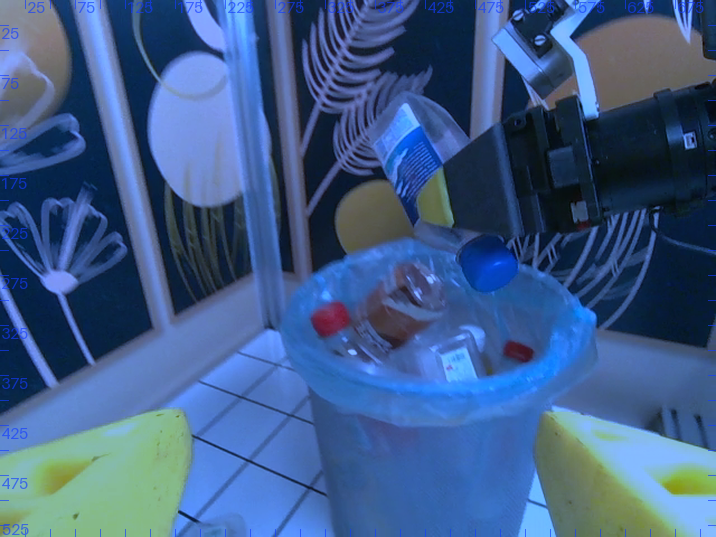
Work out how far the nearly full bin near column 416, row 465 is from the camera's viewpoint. 33.7 cm
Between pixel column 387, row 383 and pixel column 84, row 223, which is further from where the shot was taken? pixel column 84, row 223
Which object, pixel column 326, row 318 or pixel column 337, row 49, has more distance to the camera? pixel column 337, row 49
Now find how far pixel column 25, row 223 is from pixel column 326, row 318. 43.2 cm
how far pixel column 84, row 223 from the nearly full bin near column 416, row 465 53.3 cm
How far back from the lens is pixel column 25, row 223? 53.1 cm
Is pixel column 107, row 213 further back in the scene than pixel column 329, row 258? no
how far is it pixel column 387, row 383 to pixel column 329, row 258 58.9 cm
